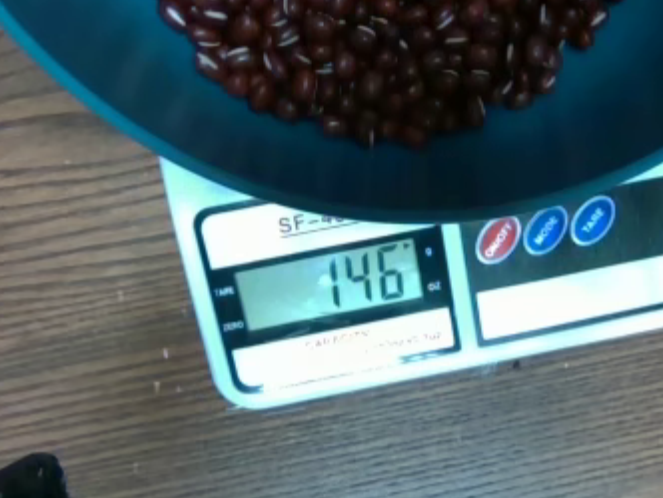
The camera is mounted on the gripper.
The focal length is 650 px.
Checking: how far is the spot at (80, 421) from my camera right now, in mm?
213 mm or so.
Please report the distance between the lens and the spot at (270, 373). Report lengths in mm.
Maybe 195 mm.
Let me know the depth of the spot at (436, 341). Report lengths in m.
I'd say 0.193 m.
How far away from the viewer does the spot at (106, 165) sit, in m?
That's 0.206 m.
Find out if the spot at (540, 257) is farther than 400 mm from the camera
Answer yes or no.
no
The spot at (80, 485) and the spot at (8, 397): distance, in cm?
About 3.6 cm apart.
